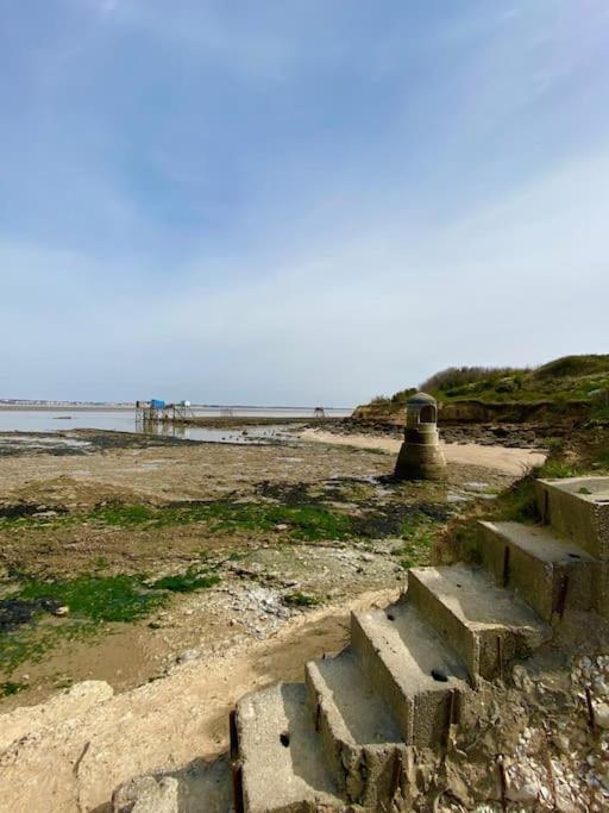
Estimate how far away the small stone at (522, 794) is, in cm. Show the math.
Endpoints: (507, 798), (538, 792)
Actual size ~ 16.6 cm
Size in pixels = sqrt((538 - 507)**2 + (798 - 792)**2) = 32 px
Focal length ~ 440 px
Distance from the camera = focal length * actual size / size in pixels = 440 * 16.6 / 32 = 228.3 cm
